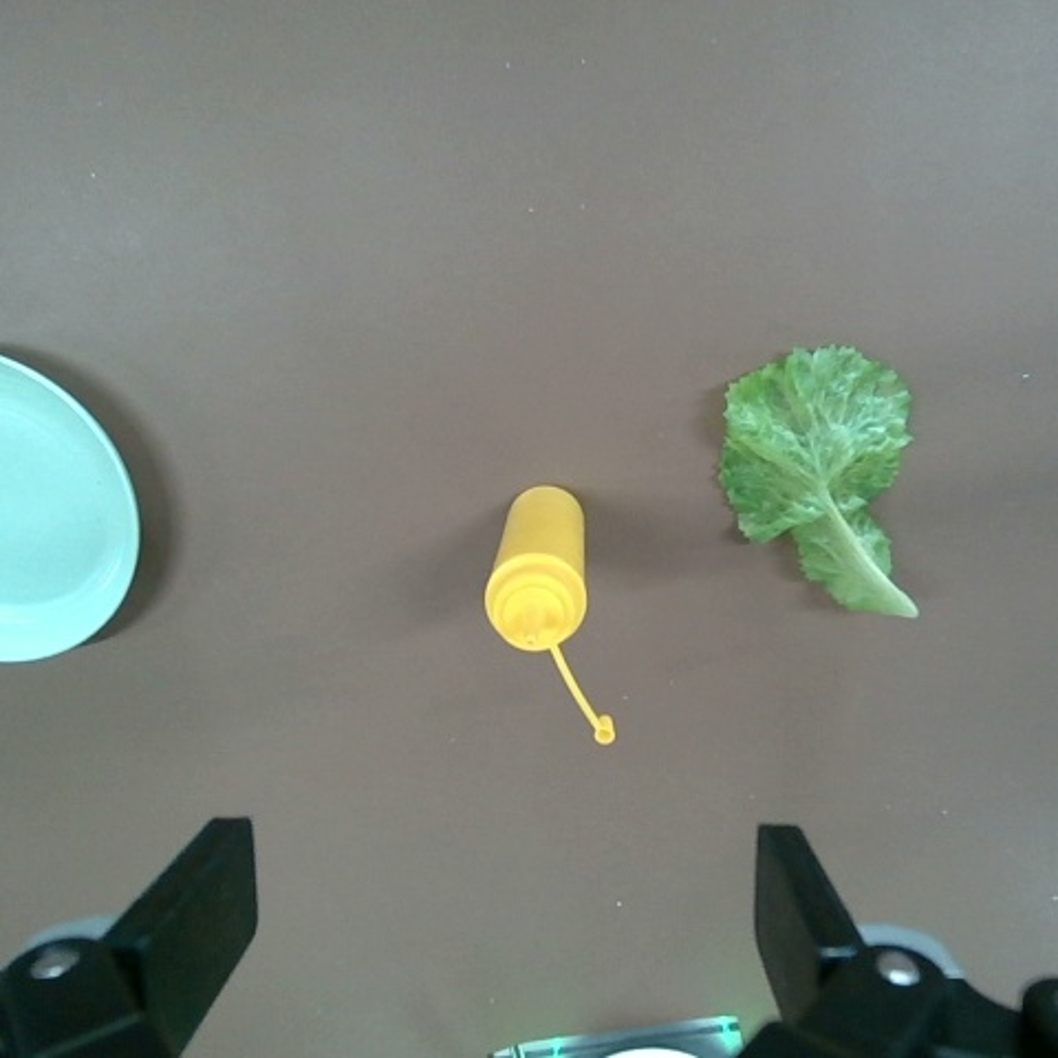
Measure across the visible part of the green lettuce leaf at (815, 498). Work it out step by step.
Physical size ~ 13.6 cm
Edge pixels: (811, 351), (818, 581)
Size in the image = sqrt((818 - 811)**2 + (581 - 351)**2) = 230 px
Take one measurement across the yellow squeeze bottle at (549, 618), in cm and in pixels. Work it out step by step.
Physical size ~ 4.0 cm
Edge pixels: (495, 626), (582, 614)
Size in the image = sqrt((582 - 495)**2 + (626 - 614)**2) = 88 px
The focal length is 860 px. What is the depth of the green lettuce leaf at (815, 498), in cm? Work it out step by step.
Distance from the camera = focal length * physical size / size in the image = 860 * 13.6 / 230 = 50.9 cm
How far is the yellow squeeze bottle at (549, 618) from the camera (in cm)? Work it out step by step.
Distance from the camera = focal length * physical size / size in the image = 860 * 4.0 / 88 = 39.1 cm
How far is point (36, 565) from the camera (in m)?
0.538
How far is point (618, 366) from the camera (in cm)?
49.9
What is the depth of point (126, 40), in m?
0.446
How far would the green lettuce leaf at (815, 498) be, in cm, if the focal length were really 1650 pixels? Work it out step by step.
Distance from the camera = focal length * physical size / size in the image = 1650 * 13.6 / 230 = 97.6 cm
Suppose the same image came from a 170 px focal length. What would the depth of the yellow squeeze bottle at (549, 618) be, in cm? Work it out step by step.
Distance from the camera = focal length * physical size / size in the image = 170 * 4.0 / 88 = 7.7 cm
